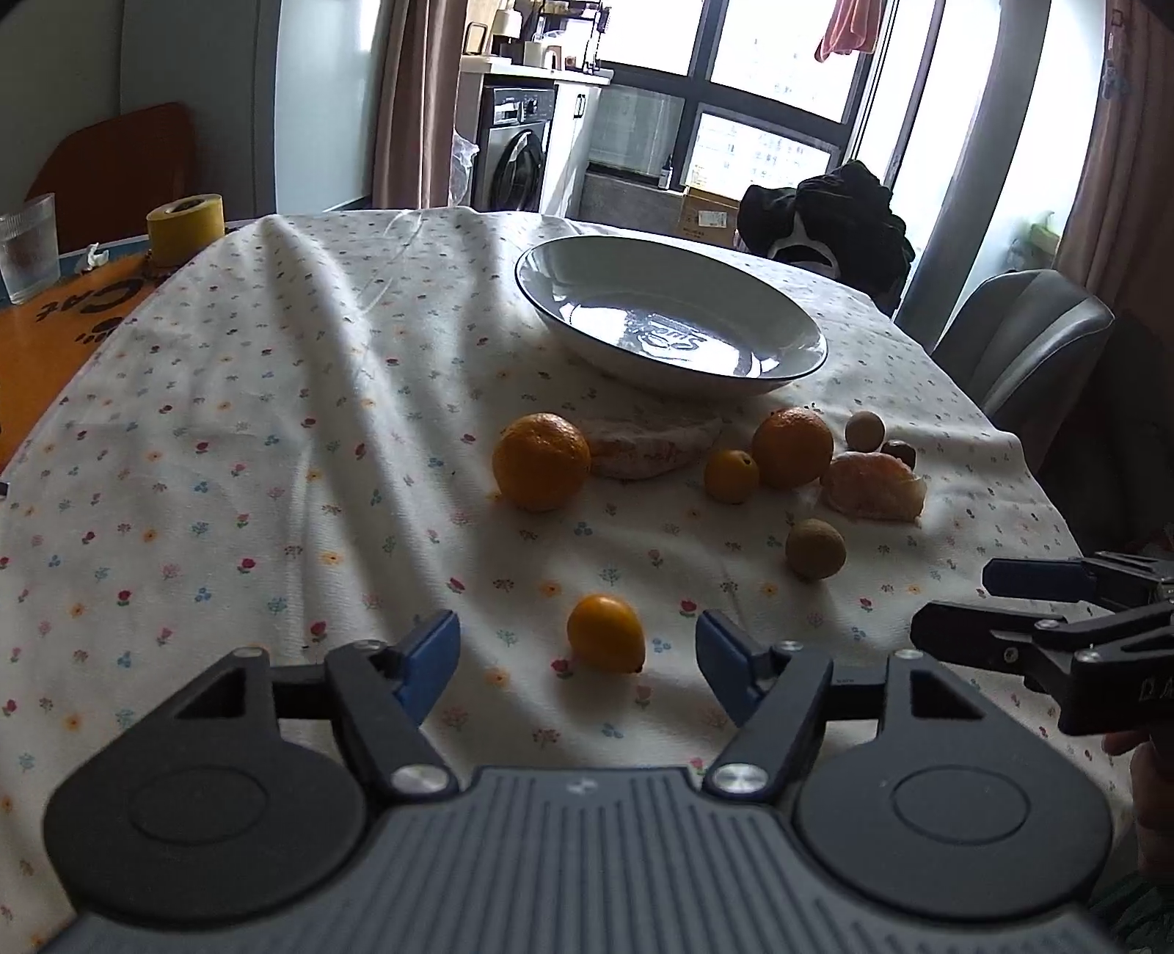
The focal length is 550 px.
Which object lies further away from the lens, the grey chair or the yellow tape roll?
1. the yellow tape roll 2. the grey chair
Answer:
2
depth from camera for the brown kiwi
1. 21.1 cm 2. 13.0 cm 3. 34.2 cm
Answer:
1
Before I do anything, I need to know how wide the kumquat is.
1. 2.5 cm 2. 3.5 cm 3. 4.9 cm
Answer:
1
